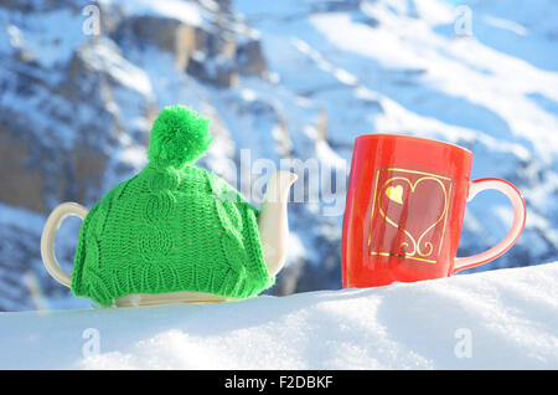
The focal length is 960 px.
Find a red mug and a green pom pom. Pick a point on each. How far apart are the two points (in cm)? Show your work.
Red mug: at (412, 211), depth ≈ 71.9 cm
Green pom pom: at (179, 137), depth ≈ 74.3 cm
Gap in the image plane ≈ 18.6 cm
Depth gap = 74.3 - 71.9 = 2.4 cm
Distance = √(gap in the image plane² + depth gap²) = √(18.6² + 2.4²) = 18.8 cm
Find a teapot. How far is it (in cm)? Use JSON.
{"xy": [175, 230], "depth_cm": 71.7}
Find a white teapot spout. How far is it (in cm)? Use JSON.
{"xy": [275, 221], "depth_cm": 75.3}
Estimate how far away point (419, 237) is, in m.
0.723
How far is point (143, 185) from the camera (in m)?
0.737
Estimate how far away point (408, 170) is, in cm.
72.1
